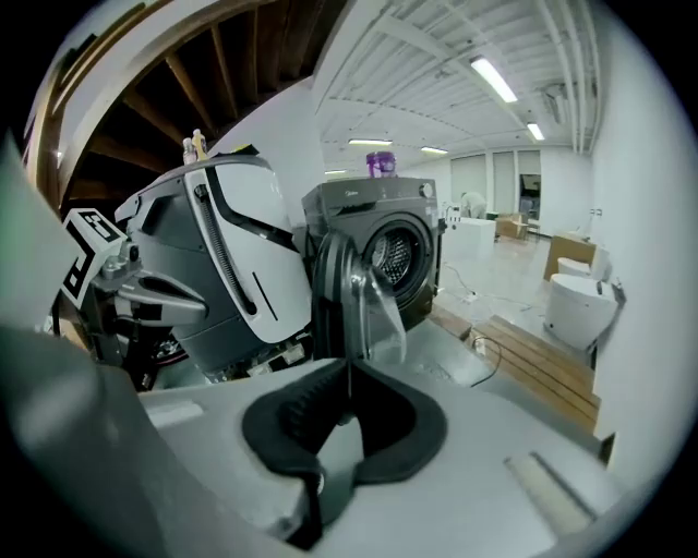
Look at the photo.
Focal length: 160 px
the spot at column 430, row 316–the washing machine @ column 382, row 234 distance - 0.73 metres
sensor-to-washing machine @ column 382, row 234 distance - 0.67 metres
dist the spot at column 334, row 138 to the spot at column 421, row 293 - 4.35 metres
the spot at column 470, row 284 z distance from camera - 1.80 metres
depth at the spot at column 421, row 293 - 0.92 metres
